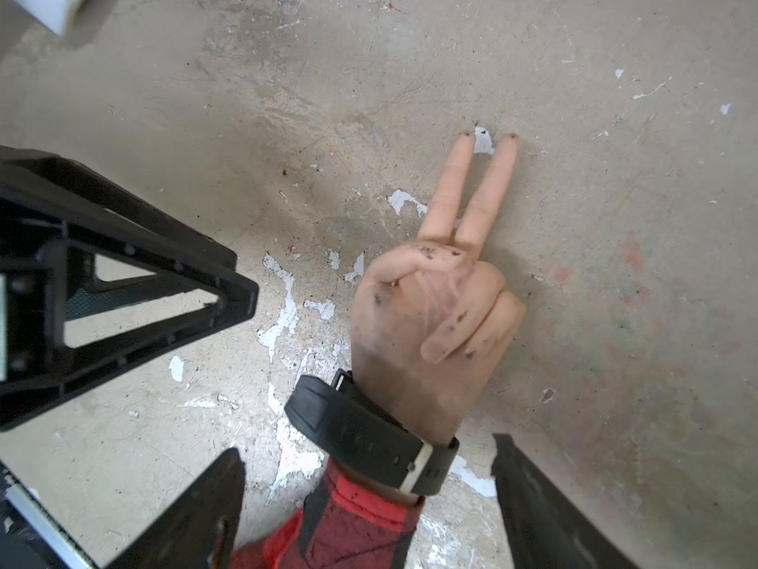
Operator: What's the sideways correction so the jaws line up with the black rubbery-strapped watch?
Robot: left: 16 mm
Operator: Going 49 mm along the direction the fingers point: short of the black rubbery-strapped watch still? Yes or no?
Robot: no
